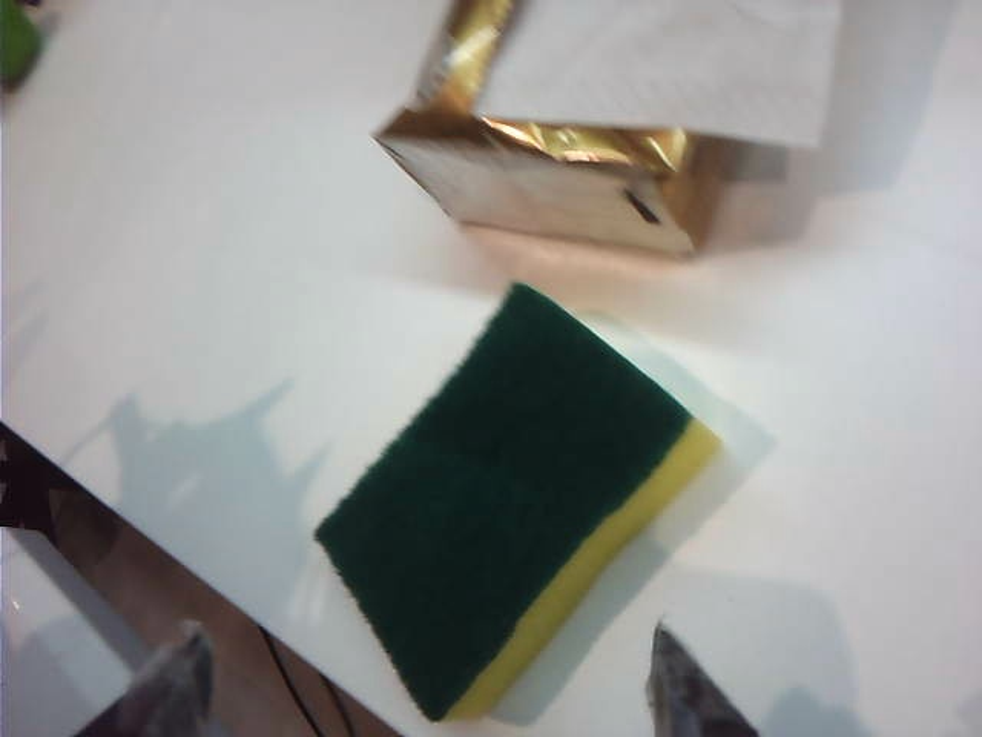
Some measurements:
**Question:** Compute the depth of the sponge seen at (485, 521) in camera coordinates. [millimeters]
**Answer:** 189 millimeters.

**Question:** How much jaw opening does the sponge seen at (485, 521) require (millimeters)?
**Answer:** 70 millimeters.

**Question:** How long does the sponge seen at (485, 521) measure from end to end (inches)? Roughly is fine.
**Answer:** 4 inches.

